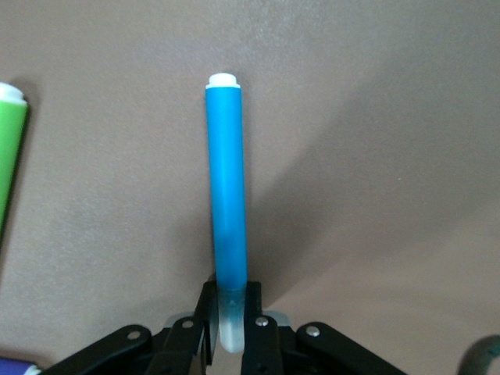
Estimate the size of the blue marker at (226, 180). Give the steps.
Physical size ≈ 13.5 cm
Opposite edges: (223, 72), (232, 351)
Size in pixels = √((232 − 223)² + (351 − 72)²) = 279 px
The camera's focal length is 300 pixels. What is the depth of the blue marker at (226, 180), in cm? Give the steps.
Distance from the camera = focal length × physical size ÷ size in pixels = 300 × 13.5 ÷ 279 = 14.5 cm
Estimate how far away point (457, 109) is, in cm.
14.8
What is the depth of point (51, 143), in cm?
13.8
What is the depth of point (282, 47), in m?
0.137
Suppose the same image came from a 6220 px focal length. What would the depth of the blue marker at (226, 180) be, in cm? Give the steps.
Distance from the camera = focal length × physical size ÷ size in pixels = 6220 × 13.5 ÷ 279 = 301.0 cm
